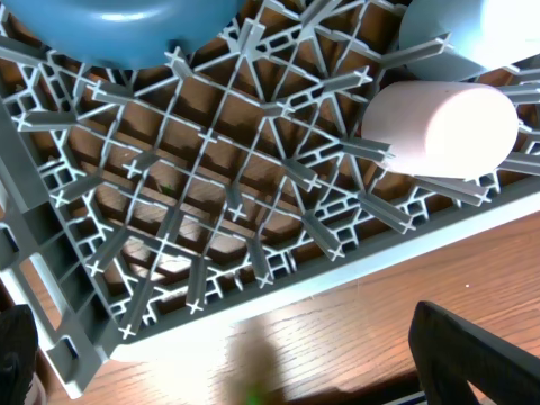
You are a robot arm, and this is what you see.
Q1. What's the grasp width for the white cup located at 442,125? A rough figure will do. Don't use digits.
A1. six centimetres

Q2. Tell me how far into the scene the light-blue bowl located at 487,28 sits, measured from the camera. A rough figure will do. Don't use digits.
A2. twenty-one centimetres

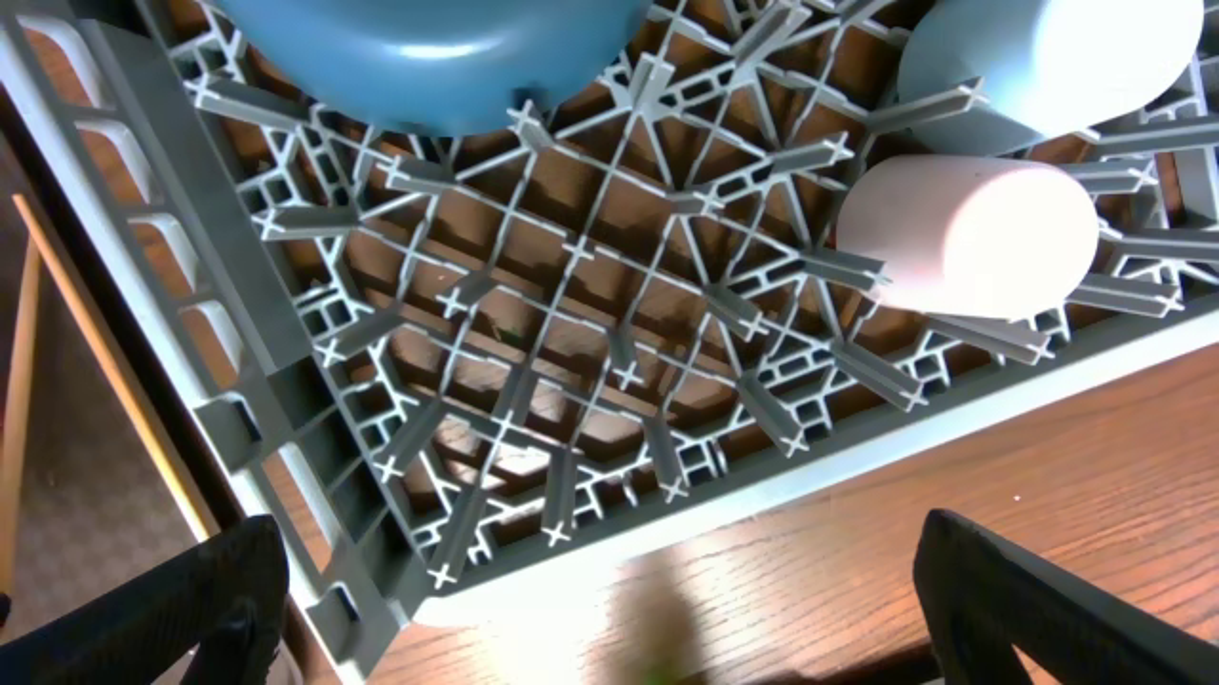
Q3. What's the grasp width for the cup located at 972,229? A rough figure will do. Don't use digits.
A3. six centimetres

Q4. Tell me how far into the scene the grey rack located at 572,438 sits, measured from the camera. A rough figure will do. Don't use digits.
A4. thirty-four centimetres

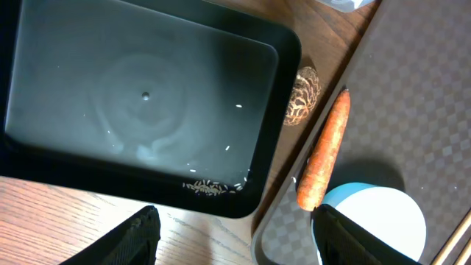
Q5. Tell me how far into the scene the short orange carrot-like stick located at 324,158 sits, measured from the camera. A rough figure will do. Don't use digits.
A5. twenty-five centimetres

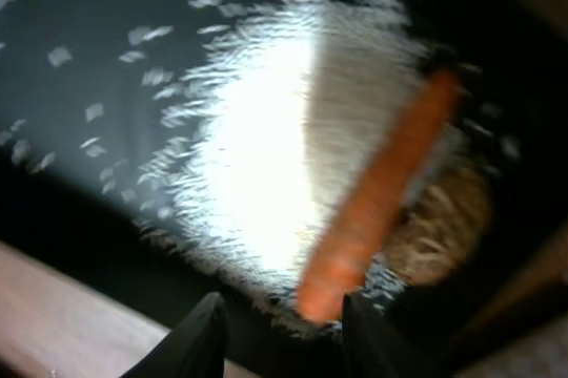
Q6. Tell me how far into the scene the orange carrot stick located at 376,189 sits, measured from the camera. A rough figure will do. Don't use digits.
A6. seventeen centimetres

